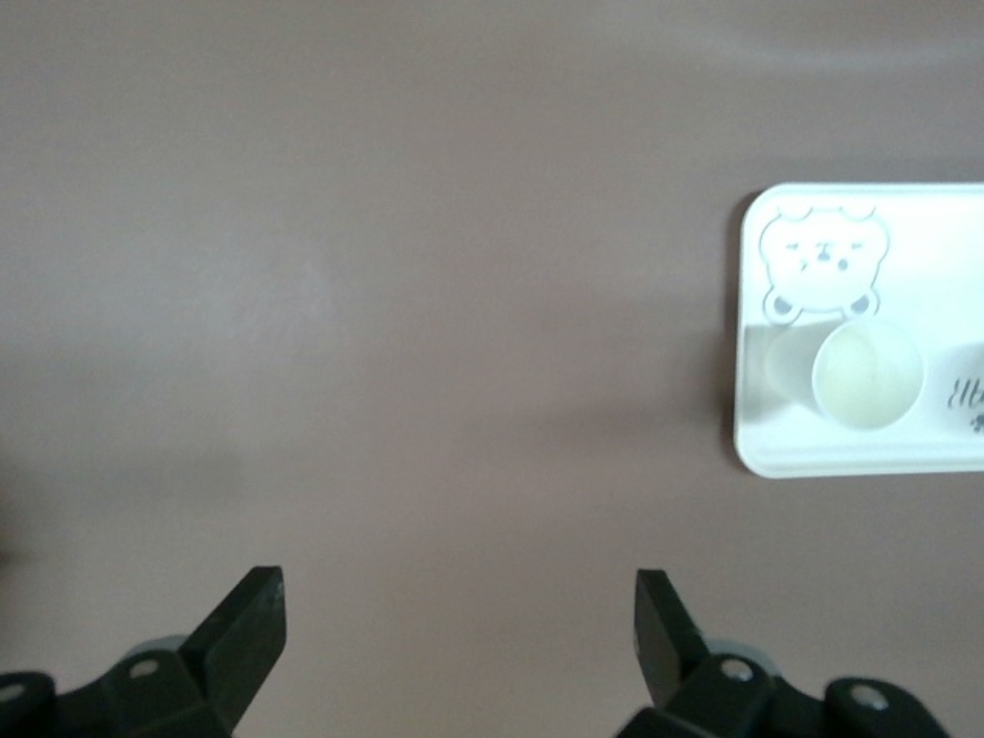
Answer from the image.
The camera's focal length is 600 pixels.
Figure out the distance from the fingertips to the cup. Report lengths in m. 0.374m
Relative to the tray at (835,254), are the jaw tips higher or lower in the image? lower
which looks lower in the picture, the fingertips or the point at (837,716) the point at (837,716)
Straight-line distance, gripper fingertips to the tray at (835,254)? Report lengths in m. 0.422m
